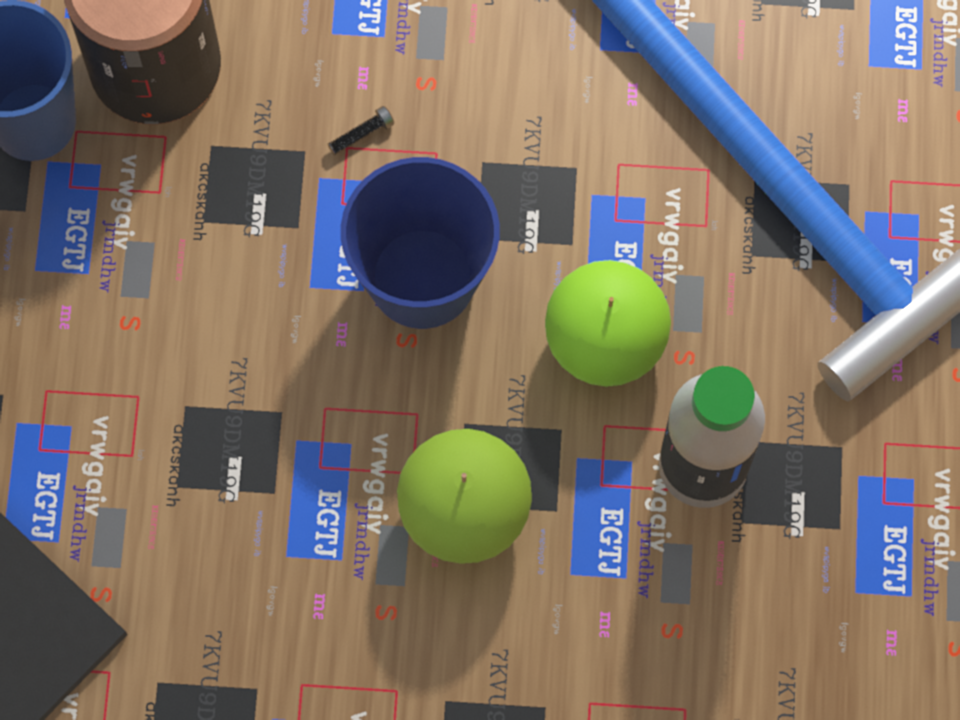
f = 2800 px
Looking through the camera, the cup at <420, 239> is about 5.0ft away.
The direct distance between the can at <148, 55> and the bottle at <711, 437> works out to 1.2ft.
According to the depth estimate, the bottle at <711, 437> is 4.5ft from the camera.
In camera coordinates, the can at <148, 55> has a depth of 4.8ft.
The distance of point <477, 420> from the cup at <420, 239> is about 0.3ft.
